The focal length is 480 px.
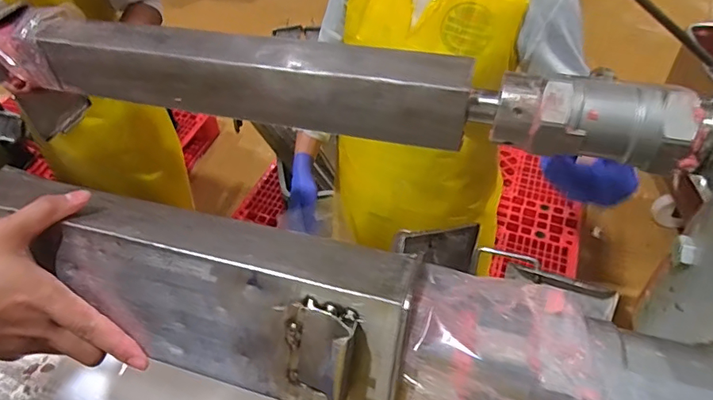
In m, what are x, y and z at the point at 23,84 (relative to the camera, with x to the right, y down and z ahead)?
(-0.492, -0.170, 0.648)

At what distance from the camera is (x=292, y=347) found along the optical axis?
0.320 m

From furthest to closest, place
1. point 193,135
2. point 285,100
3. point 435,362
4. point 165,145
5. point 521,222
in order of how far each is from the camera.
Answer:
point 193,135, point 521,222, point 165,145, point 285,100, point 435,362

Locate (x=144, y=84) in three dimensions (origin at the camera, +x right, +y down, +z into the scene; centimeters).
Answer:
(-27.0, -14.7, 57.7)

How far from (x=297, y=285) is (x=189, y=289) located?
82 mm

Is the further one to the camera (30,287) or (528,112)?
(528,112)

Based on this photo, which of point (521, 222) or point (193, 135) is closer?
point (521, 222)

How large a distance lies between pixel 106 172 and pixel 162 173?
15.2cm

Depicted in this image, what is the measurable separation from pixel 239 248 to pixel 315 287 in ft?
0.227

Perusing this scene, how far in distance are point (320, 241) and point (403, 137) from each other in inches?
8.62

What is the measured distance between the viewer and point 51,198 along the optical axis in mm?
337

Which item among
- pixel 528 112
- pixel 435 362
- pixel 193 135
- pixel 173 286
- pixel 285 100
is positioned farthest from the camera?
pixel 193 135

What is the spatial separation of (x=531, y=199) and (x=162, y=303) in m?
1.718

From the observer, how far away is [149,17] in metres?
0.933

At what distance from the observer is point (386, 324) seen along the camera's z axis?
11.92 inches

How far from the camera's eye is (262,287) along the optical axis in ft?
1.047

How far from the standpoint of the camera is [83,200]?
0.355 metres

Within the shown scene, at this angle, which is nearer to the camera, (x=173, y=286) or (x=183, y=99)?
(x=173, y=286)

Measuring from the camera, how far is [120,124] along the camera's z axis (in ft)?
3.550

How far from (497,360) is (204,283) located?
19.0cm

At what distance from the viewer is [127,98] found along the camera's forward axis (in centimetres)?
60.3

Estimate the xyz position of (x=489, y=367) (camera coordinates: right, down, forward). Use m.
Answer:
(0.074, 0.095, 0.293)

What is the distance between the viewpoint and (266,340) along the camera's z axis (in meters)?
0.325
